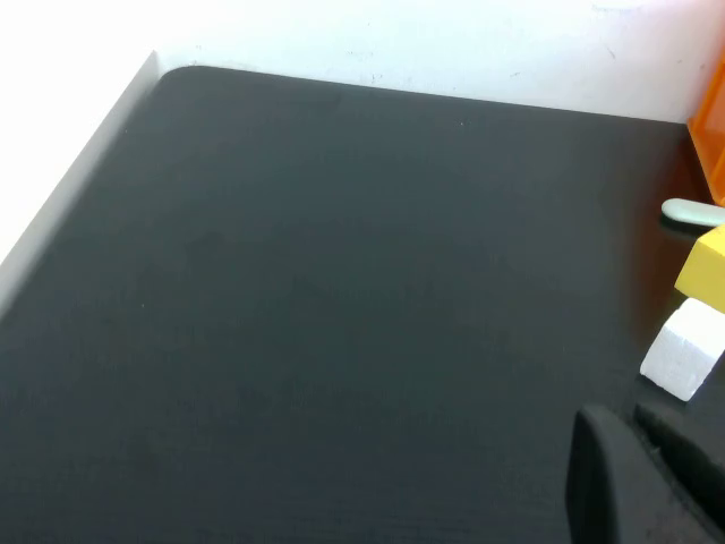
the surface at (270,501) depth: 268 mm
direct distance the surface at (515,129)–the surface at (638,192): 103 mm
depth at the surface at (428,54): 549 mm
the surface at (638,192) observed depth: 467 mm
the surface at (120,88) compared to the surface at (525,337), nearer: The surface at (525,337)
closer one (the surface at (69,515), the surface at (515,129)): The surface at (69,515)
